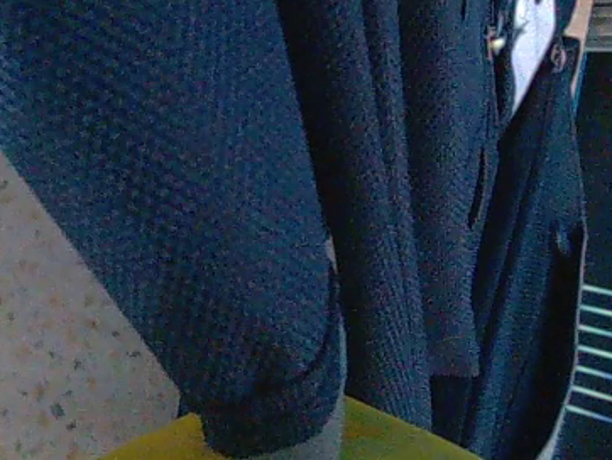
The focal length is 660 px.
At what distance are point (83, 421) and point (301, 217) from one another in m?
0.147

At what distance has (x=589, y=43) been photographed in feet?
2.127

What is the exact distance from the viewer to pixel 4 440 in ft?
0.534

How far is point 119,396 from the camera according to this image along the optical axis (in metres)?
0.192

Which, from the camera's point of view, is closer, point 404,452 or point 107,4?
point 107,4

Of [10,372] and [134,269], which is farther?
[10,372]

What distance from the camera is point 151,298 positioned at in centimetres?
5.7

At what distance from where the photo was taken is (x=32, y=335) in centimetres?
16.4

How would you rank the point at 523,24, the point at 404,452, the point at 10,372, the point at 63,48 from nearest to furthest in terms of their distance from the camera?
the point at 63,48
the point at 404,452
the point at 10,372
the point at 523,24

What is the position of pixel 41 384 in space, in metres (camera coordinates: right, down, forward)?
(-0.068, 0.039, 0.169)

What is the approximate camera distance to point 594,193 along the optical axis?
0.637 meters

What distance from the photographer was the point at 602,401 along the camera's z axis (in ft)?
1.983

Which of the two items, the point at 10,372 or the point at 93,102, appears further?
the point at 10,372

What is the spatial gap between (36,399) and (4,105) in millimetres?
139

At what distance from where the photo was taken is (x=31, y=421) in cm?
16.9

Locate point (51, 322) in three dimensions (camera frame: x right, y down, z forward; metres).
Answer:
(-0.065, 0.023, 0.168)

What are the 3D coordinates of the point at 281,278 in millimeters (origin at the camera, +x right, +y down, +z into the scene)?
(-2, 4, 59)

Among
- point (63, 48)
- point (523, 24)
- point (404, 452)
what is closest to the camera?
point (63, 48)

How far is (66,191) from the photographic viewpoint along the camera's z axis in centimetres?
5.2

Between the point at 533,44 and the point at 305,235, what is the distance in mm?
241

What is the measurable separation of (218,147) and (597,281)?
0.636 m
